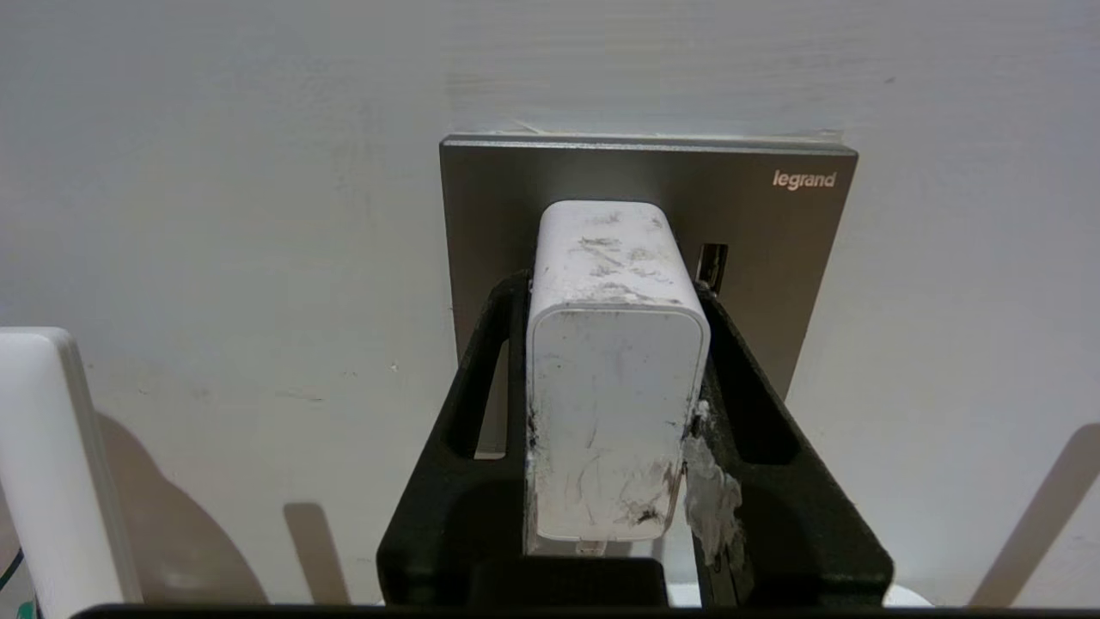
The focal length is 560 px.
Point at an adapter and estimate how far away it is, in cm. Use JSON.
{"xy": [614, 370], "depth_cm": 9.6}
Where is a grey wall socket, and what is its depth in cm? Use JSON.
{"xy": [773, 232], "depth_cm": 12.9}
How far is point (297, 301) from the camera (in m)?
0.149
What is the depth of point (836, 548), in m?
0.067
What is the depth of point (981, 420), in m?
0.169
